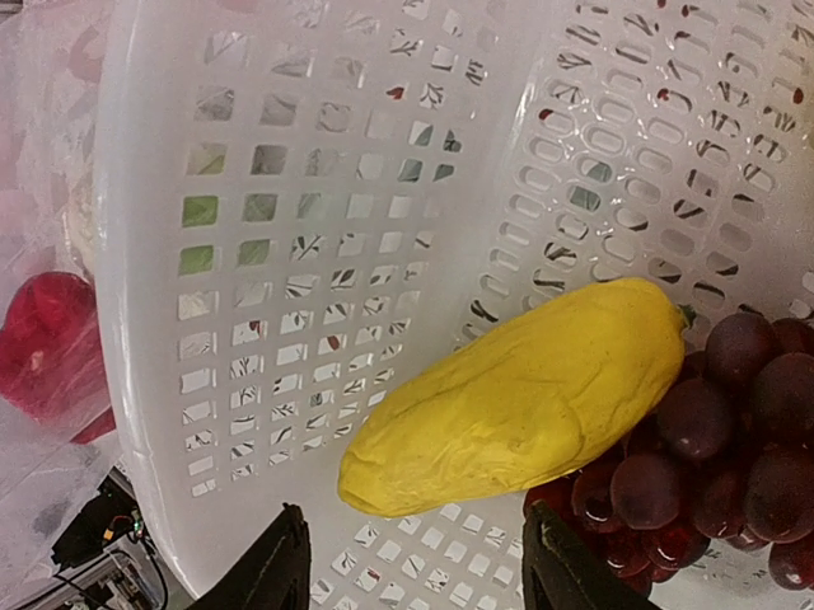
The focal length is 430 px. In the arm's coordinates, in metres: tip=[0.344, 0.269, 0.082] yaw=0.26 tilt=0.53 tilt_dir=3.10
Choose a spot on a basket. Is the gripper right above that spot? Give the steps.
Basket: pixel (344, 184)
Spot straight below the gripper: (450, 477)
Error right in the picture ≈ -0.024 m
Error up in the picture ≈ 0.076 m
Picture right, in the arm's axes = (cos(yaw), sin(yaw)) = (cos(0.26), sin(0.26)) = (0.966, 0.257)
Picture up, in the arm's axes = (-sin(yaw), cos(yaw)) = (-0.257, 0.966)
Move = error right * picture right + error up * picture up = -0.024 * (0.966, 0.257) + 0.076 * (-0.257, 0.966) = (-0.043, 0.067) m
Goal = tip + move = (0.344, 0.269) + (-0.043, 0.067) = (0.301, 0.336) m
Length of the move = sqrt((-0.043)^2 + 0.067^2) = 0.080 m
Lined up (within 0.02 m)? 0.080 >= 0.02, so no
